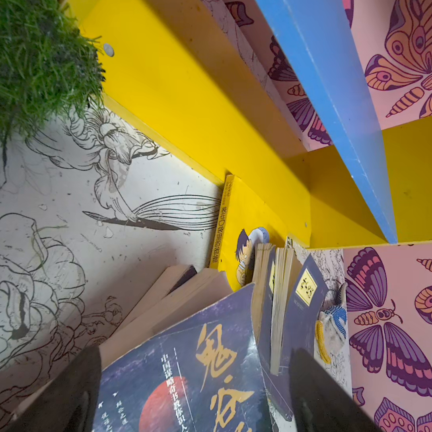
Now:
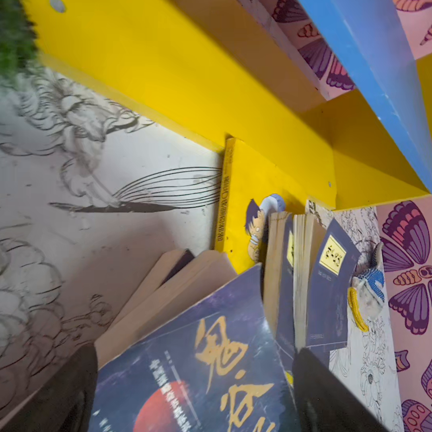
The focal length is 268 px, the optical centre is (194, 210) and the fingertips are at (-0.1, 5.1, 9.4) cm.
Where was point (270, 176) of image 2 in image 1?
[259, 211]
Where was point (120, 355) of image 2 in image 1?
[140, 345]
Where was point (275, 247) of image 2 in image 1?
[259, 273]
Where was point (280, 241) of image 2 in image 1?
[264, 269]
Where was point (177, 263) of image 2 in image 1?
[182, 276]
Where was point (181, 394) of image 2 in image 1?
[181, 388]
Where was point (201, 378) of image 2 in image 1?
[197, 377]
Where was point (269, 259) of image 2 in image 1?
[255, 284]
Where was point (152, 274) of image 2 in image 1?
[158, 285]
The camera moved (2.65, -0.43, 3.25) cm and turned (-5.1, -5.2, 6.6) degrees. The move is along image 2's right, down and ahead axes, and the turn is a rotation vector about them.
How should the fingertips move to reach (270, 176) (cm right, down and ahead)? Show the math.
In image 1: (259, 211)
Lens distortion: small
Without the rotation = (259, 211) rotated by (5.1, 5.2, -6.6) degrees = (284, 178)
Disparity in x = 284 - 270 = 14 px
Pixels from centre = 284 - 194 = 90 px
Depth = (focal length * move right - pixels from centre * move ahead) / disparity = (268 * 2.65 - 90 * 3.25) / 14 = (710.2 - 292.5) / 14 = 417.7 / 14 = 29.8 cm
Right of the camera ~ 8.5 cm
Down from the camera ~ -3.6 cm
Offset = (right, down, depth) - fingertips = (8.5, -3.6, 29.8) - (-0.1, 5.1, 9.4) = (8.6, -8.7, 20.4) cm
Between the fingers? no
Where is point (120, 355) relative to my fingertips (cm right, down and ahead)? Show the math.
In image 1: (140, 345)
Lens distortion: small
Without the rotation = (140, 345) rotated by (5.1, 5.2, -6.6) degrees = (180, 319)
Disparity in x = 180 - 120 = 60 px
Pixels from centre = 180 - 194 = -14 px
Depth = (focal length * move right - pixels from centre * move ahead) / disparity = (268 * 2.65 - (-14) * 3.25) / 60 = (710.2 - (-45.5)) / 60 = 755.7 / 60 = 12.6 cm
Right of the camera ~ -3.5 cm
Down from the camera ~ 6.4 cm
Offset = (right, down, depth) - fingertips = (-3.5, 6.4, 12.6) - (-0.1, 5.1, 9.4) = (-3.4, 1.3, 3.2) cm
Between the fingers? no
